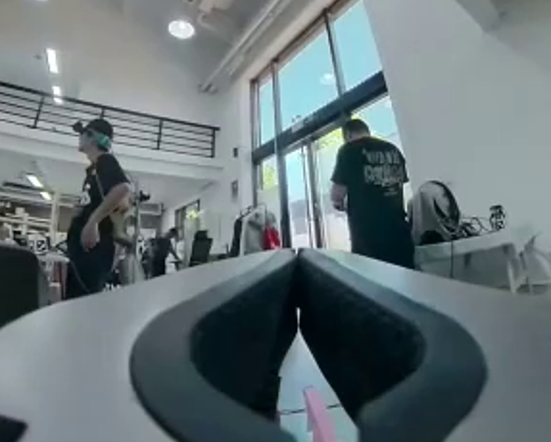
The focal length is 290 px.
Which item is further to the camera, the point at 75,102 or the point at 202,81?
the point at 202,81

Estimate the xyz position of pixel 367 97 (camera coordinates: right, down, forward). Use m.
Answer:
(1.171, -1.499, 3.273)

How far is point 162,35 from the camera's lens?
5.49 meters

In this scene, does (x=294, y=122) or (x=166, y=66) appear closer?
(x=294, y=122)

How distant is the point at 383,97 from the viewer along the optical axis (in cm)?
316.9

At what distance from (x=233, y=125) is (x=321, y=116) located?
253.5cm

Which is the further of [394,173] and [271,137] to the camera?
[271,137]

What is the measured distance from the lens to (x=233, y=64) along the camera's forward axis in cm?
542.8

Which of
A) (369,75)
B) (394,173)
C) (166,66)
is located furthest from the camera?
(166,66)

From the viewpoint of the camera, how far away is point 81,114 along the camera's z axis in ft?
16.10

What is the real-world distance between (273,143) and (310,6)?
98.82 inches

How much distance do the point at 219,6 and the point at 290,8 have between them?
1.42m

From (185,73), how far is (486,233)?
21.452ft

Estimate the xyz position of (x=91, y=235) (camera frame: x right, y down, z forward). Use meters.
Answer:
(-0.957, 0.129, 1.454)

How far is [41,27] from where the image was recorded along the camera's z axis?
4041 mm

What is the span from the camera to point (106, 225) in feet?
5.17

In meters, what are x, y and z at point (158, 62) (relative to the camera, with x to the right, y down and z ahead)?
(-2.726, -3.349, 5.553)

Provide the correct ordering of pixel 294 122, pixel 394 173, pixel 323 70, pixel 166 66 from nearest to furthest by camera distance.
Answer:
pixel 394 173
pixel 323 70
pixel 294 122
pixel 166 66

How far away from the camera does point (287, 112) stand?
16.037 ft

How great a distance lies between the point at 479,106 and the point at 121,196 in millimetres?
2694

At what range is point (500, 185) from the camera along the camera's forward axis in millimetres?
1949

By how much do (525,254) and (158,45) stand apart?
7.16 meters

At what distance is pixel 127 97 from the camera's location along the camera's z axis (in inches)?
208.73
